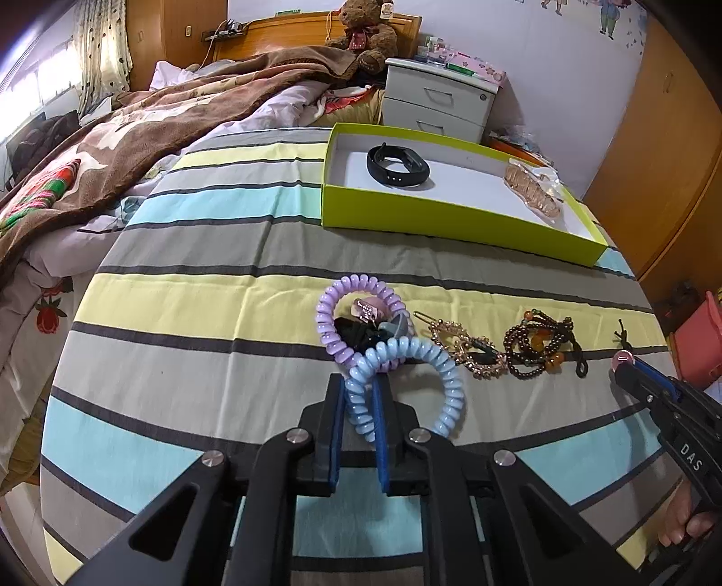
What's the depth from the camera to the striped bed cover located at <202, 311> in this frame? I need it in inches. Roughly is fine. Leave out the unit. 6
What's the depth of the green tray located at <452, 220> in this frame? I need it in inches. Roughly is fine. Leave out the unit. 7
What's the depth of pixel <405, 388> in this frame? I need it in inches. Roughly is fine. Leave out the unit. 5
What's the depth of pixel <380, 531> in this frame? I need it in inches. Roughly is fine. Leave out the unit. 4
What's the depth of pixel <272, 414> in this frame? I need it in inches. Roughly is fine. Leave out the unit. 5
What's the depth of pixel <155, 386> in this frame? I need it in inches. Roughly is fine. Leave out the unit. 5
